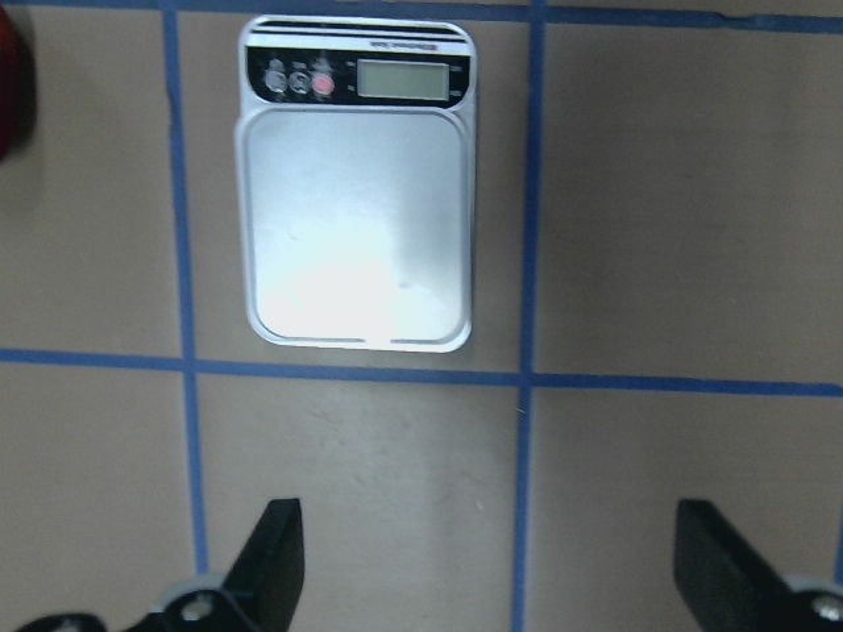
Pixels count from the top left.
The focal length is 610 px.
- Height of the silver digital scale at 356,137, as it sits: 2.4 cm
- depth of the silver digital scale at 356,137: 38.8 cm
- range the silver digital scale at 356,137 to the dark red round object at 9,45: 23.2 cm
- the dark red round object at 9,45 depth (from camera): 39.1 cm
